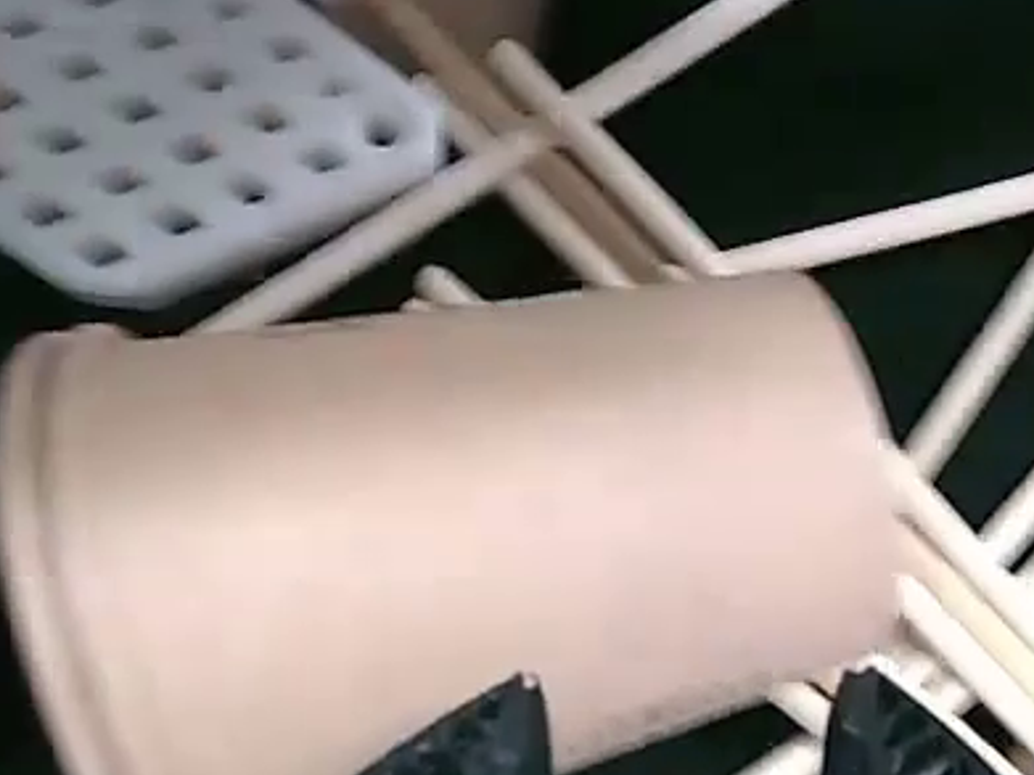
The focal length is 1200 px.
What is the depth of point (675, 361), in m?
0.139
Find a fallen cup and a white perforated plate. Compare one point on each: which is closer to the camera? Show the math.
Fallen cup: at (435, 525), depth ≈ 12.9 cm
White perforated plate: at (199, 125), depth ≈ 16.3 cm
Depths: 12.9 < 16.3
Closer to the camera: fallen cup
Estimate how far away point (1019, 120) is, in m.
0.203
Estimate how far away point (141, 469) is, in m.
0.125
